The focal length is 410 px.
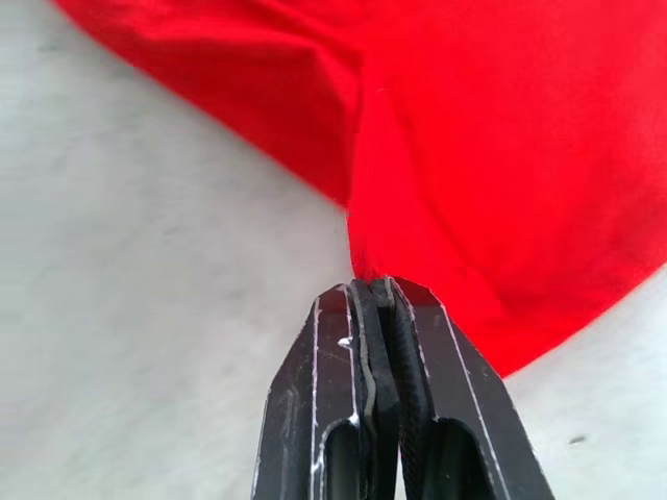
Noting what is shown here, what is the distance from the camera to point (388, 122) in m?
0.150

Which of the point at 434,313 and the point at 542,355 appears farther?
the point at 542,355

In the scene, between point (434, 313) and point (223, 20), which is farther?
point (223, 20)

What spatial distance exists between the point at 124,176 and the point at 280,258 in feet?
0.235

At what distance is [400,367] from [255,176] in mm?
115

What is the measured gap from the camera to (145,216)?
0.533 feet

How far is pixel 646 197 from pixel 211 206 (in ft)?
0.556

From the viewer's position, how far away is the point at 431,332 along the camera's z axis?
0.069 metres

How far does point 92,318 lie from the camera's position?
161 mm

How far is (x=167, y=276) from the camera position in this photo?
0.162m

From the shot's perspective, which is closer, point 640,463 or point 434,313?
point 434,313

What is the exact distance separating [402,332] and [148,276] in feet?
0.407

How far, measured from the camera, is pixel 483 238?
6.04 inches

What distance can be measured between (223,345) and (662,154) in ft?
0.610

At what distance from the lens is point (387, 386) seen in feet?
0.203

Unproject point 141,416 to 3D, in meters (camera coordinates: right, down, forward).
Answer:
(-0.076, 0.066, 0.160)

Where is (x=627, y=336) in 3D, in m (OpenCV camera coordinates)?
(0.119, 0.035, 0.162)

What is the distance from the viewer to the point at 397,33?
15.4cm

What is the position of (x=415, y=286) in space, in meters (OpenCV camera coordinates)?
(0.017, 0.008, 0.084)

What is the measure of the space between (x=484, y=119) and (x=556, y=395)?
0.113 m

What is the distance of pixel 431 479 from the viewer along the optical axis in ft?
0.197
